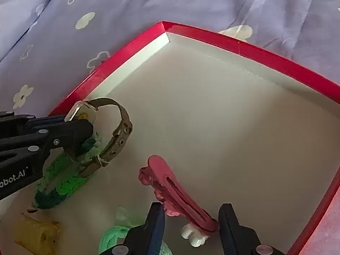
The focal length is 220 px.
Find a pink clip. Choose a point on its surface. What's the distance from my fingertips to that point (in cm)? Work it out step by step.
Where the fingertips would meet: at (191, 213), depth ≈ 12.9 cm
Pink clip: at (170, 190), depth ≈ 12.3 cm
Forward = object depth − fingertip depth = 12.3 − 12.9 = -0.6 cm
Right of the fingertips ≈ -1.1 cm
Down from the fingertips ≈ -1.5 cm
Straight-line distance = √(forward² + right² + down²) = √((-0.6)² + (-1.1)² + (-1.5)²) = 2.0 cm
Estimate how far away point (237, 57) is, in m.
0.173
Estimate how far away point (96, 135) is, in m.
0.170
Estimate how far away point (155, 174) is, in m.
0.125
